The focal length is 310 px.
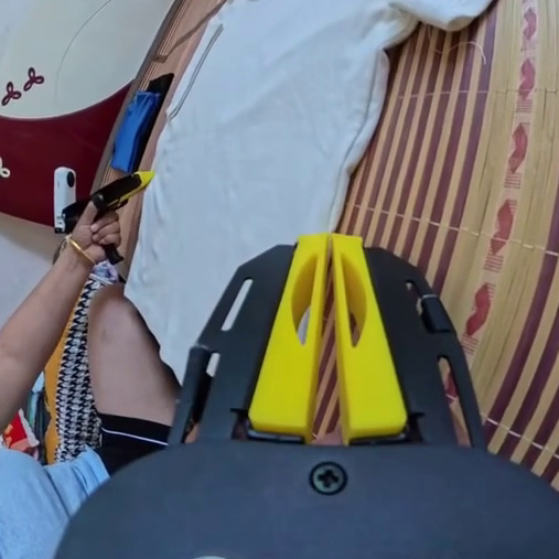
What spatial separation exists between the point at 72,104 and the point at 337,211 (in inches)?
54.07

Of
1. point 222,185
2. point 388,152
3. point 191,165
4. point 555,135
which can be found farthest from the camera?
point 191,165

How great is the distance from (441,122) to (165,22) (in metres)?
1.47

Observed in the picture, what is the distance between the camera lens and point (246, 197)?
0.31 metres

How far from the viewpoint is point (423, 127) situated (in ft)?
0.52

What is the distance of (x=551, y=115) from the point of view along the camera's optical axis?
0.10 metres

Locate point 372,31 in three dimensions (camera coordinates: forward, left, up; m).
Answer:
(0.187, -0.068, 0.197)

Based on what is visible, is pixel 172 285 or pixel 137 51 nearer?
pixel 172 285

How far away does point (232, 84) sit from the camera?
0.38 metres

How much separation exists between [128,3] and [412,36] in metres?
1.48

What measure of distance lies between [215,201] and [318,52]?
207mm

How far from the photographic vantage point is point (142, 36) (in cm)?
101.7

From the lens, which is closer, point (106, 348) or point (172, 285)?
point (172, 285)

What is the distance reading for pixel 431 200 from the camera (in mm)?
154

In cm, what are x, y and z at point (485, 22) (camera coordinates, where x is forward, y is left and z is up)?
(11.9, -12.3, 15.8)

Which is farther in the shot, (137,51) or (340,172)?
(137,51)

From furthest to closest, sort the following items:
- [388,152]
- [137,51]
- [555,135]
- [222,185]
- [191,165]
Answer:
[137,51] → [191,165] → [222,185] → [388,152] → [555,135]

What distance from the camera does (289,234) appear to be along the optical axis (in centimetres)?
24.8

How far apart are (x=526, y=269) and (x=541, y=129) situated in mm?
70

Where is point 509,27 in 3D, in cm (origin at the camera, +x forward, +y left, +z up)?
(10.6, -13.0, 14.5)

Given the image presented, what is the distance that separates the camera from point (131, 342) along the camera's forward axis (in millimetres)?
687

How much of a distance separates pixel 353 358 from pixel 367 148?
17.1cm

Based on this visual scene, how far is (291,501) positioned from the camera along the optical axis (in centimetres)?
4.5
